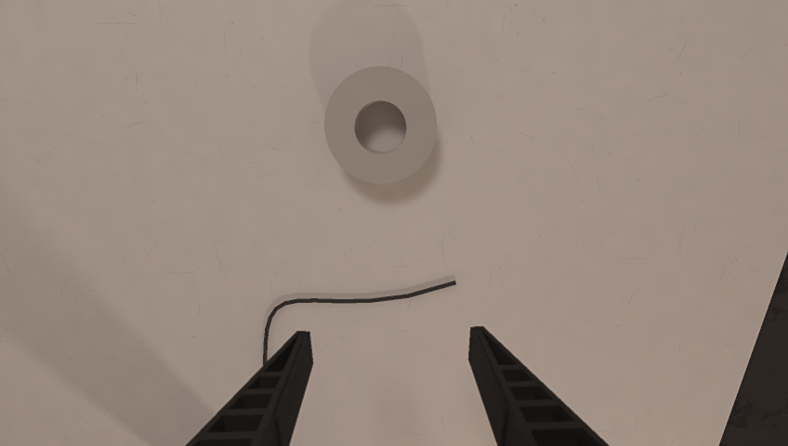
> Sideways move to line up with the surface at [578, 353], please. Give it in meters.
0.157 m right.
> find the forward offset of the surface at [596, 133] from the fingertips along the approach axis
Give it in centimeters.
11.0 cm.
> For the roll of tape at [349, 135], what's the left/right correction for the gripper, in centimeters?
2.4 cm left.
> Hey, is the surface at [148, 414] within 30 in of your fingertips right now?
Yes.
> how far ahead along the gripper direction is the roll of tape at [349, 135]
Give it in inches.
3.9 in.
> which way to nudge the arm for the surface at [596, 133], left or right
Right.
